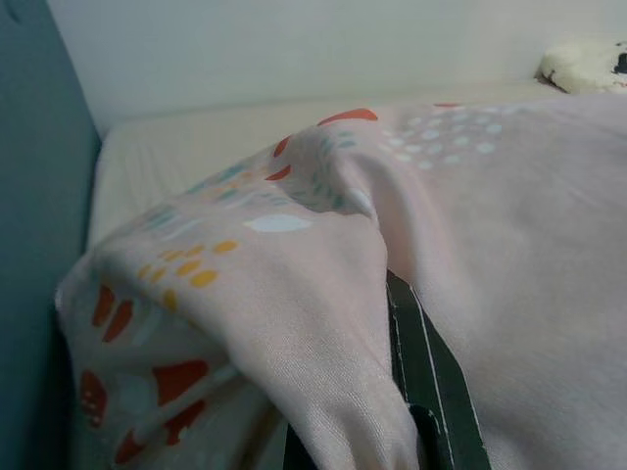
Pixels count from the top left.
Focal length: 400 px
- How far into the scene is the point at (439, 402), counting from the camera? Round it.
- 7 centimetres from the camera.
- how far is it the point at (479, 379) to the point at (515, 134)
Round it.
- I'd say 12 centimetres.
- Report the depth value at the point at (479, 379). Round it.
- Estimated at 8 centimetres.
